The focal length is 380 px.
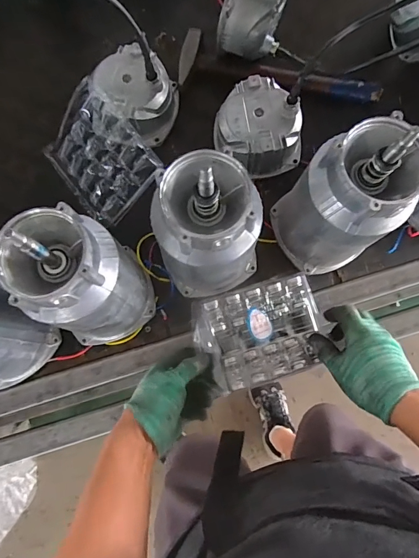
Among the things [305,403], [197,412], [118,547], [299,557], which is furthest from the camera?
[305,403]

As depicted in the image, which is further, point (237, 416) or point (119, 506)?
point (237, 416)

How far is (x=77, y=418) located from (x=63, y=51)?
2.078ft

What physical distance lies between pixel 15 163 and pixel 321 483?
0.625 m

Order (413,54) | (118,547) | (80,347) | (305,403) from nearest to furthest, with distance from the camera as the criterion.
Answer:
(118,547) → (80,347) → (413,54) → (305,403)

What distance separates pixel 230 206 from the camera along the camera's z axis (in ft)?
1.264

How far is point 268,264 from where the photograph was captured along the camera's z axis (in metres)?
0.834

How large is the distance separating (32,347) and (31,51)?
54.5cm

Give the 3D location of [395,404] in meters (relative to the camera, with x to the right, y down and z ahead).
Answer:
(0.193, 0.130, 0.393)

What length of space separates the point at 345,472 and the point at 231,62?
613mm

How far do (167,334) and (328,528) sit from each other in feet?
1.059

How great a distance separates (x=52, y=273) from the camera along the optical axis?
15.19 inches

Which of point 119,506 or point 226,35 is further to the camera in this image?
point 226,35

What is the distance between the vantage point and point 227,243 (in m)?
0.370

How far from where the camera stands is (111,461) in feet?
1.305

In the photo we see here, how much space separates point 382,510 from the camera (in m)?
0.353

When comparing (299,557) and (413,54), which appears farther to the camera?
(413,54)

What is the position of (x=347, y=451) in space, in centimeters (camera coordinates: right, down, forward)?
(18.4, 23.1, 50.6)

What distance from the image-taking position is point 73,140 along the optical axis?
563mm

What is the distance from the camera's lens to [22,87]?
26.68 inches

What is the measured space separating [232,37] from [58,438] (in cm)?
62.5

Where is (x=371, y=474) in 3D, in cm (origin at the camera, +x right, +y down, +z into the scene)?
(18.8, 22.7, 43.8)

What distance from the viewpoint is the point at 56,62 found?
0.685m
